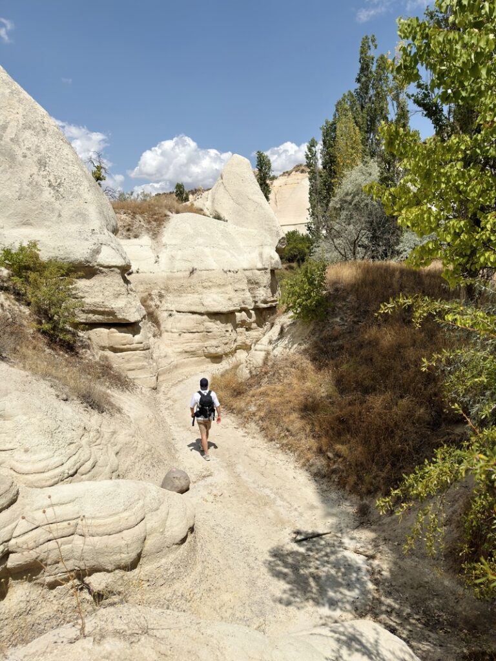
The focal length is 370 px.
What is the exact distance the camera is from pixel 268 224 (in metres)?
21.2

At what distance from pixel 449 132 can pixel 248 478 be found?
29.8 ft

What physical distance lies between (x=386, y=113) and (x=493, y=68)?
25.1m

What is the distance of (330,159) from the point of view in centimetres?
2802

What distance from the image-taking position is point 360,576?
18.0 ft

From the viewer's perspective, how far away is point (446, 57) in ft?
13.9

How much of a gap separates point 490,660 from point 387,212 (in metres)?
5.49

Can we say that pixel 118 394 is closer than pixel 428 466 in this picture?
No

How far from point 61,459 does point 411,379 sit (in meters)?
7.30

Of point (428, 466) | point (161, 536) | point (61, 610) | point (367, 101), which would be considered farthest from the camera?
point (367, 101)

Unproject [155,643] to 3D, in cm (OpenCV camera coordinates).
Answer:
(-80, 271, 322)

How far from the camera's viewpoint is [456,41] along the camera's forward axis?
3.90m

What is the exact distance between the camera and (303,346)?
12.2 m

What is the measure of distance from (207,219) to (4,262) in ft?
32.5

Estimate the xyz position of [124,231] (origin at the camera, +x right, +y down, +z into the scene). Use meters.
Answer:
(-5.33, -4.30, 16.12)

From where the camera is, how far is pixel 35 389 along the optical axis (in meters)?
6.11

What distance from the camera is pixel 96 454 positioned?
5914 mm

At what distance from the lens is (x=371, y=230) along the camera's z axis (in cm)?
1997

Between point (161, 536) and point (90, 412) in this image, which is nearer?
point (161, 536)

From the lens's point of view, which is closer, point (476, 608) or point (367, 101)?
point (476, 608)

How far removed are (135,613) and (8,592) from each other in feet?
4.26

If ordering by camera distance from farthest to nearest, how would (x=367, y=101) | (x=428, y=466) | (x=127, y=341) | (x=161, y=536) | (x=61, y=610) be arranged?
(x=367, y=101), (x=127, y=341), (x=161, y=536), (x=61, y=610), (x=428, y=466)

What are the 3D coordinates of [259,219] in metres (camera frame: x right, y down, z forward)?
(0.68, -6.33, 21.27)
